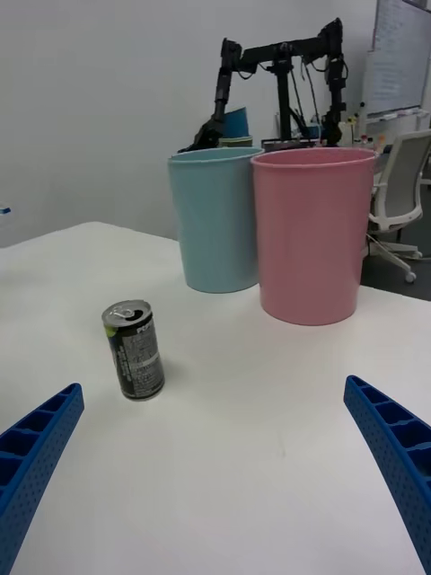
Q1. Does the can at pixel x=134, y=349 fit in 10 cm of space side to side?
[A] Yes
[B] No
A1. A

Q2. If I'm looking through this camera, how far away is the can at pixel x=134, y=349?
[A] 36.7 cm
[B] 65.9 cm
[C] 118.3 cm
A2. A

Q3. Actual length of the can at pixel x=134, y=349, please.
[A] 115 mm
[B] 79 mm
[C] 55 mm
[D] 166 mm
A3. A

